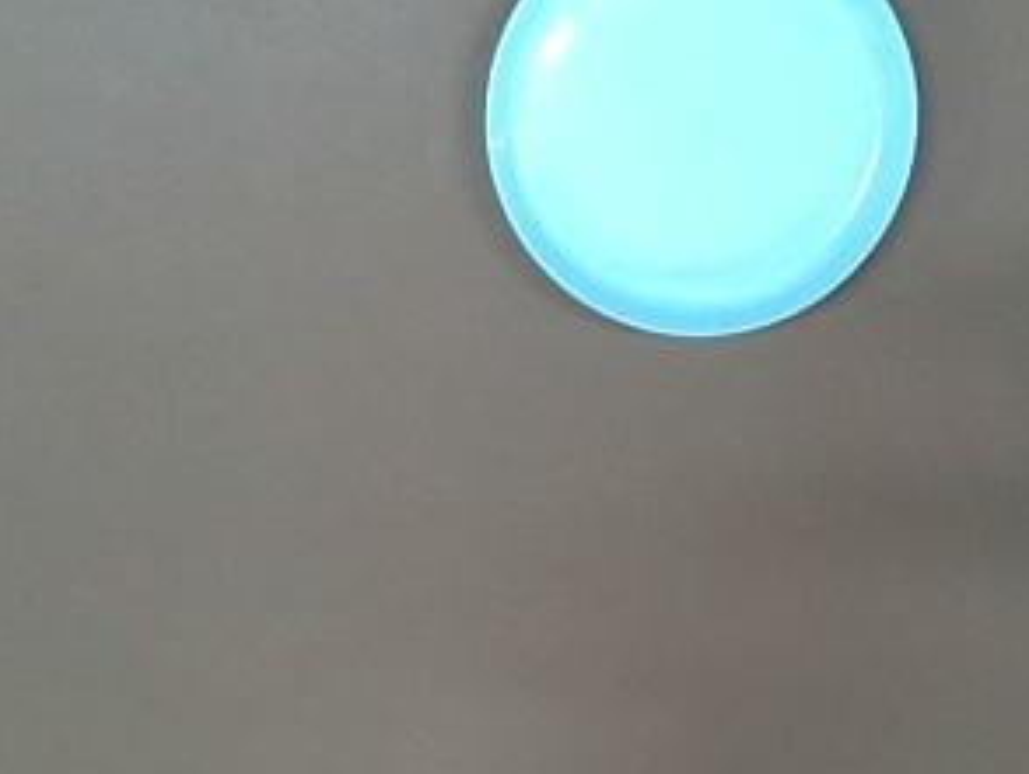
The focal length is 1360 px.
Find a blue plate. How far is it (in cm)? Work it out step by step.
Pixel: (698, 99)
Opposite edges: (488, 117), (915, 117)
Apparent size = 915 - 488 = 427 px
Physical size ≈ 18.5 cm
Depth = focal length * physical size / apparent size = 1360 * 18.5 / 427 = 58.9 cm
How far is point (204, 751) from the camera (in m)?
0.68
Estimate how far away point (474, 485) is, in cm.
64.1
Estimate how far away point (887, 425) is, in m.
0.63
